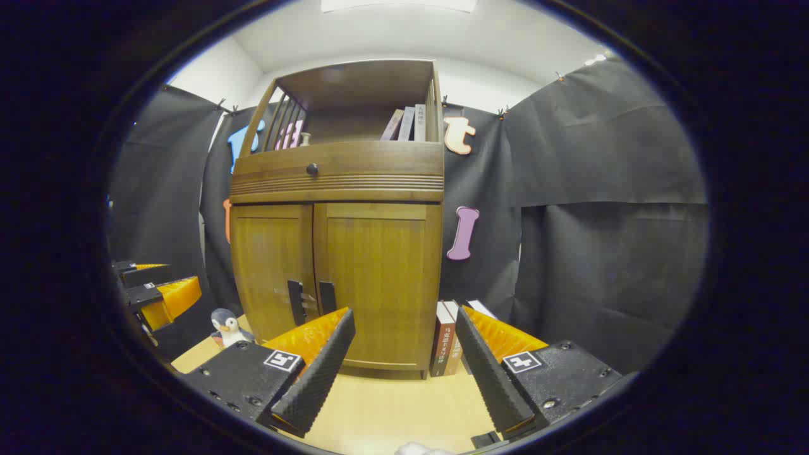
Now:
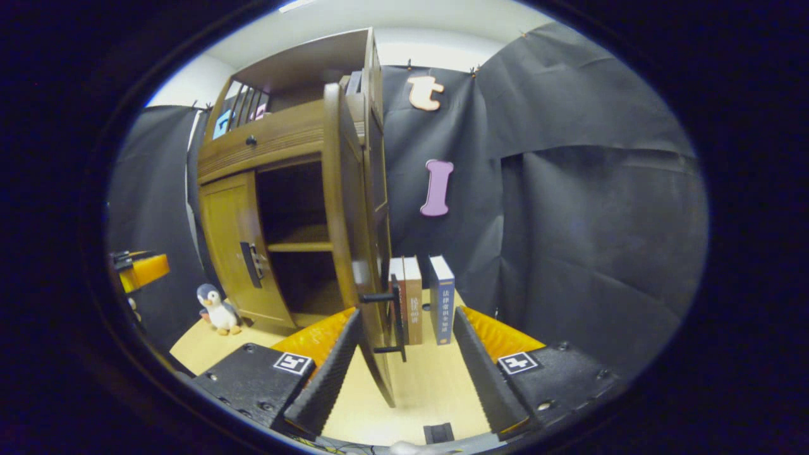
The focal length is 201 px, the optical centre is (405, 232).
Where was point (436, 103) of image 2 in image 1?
[468, 148]
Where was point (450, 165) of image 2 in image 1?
[476, 213]
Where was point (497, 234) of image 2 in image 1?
[511, 277]
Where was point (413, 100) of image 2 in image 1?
[447, 143]
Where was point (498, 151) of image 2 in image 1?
[520, 200]
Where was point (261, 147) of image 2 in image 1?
[324, 180]
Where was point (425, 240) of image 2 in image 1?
[446, 280]
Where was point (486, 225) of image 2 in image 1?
[502, 268]
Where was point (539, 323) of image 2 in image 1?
hidden
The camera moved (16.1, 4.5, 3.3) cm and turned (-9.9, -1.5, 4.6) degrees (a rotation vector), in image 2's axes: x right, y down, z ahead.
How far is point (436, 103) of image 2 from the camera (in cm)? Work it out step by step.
Match in image 1: (468, 148)
Lens distortion: too large to triangulate
Estimated depth ≈ 83.9 cm
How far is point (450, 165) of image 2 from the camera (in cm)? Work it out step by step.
Match in image 1: (476, 213)
Lens distortion: too large to triangulate
Estimated depth ≈ 92.3 cm
